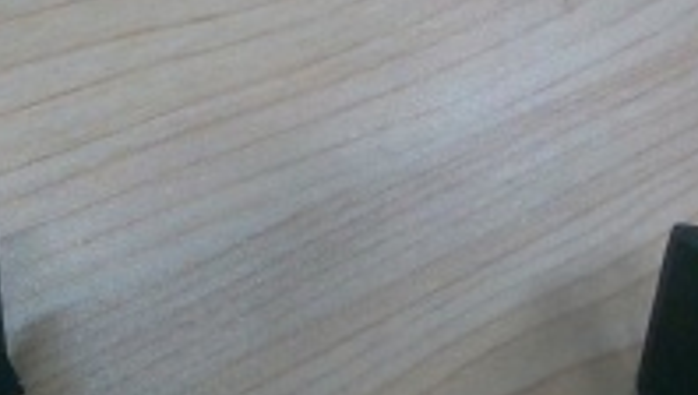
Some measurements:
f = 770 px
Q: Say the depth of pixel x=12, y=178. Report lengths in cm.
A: Seen from the camera, pixel x=12, y=178 lies at a depth of 11 centimeters.
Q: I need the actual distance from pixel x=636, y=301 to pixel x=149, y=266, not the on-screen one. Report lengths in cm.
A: From pixel x=636, y=301 to pixel x=149, y=266 it is 7 centimeters.
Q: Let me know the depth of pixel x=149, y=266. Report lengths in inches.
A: The range from the camera to pixel x=149, y=266 is 4 inches.
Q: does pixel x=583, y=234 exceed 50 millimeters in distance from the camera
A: Yes
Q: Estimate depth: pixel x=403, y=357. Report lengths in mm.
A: Pixel x=403, y=357 is at a depth of 103 millimeters.
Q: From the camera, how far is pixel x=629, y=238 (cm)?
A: Measured from the camera, pixel x=629, y=238 is 12 centimeters away.
